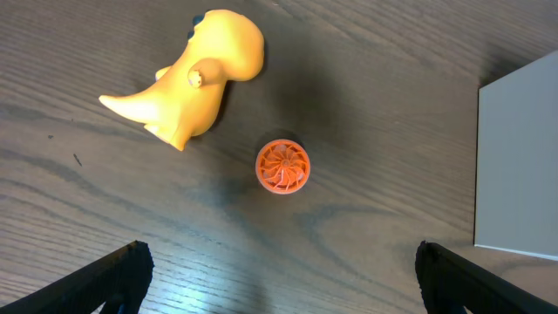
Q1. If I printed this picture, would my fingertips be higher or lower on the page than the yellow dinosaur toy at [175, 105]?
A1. In the picture, the fingertips appear lower than the yellow dinosaur toy at [175, 105].

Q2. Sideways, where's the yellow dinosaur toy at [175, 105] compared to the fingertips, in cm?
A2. 8.4 centimetres to the left to line up with the yellow dinosaur toy at [175, 105].

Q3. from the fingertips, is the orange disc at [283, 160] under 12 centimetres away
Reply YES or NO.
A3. NO

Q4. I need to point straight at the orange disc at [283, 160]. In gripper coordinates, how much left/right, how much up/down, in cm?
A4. The in-plane displacement from the gripper axis to the orange disc at [283, 160] amounts to 0.2 centimetres to the right and 4.6 centimetres down.

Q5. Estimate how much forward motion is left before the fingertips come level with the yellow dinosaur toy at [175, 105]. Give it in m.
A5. Around 0.149 metres forward.

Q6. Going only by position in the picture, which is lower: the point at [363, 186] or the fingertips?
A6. The fingertips are lower in the picture.

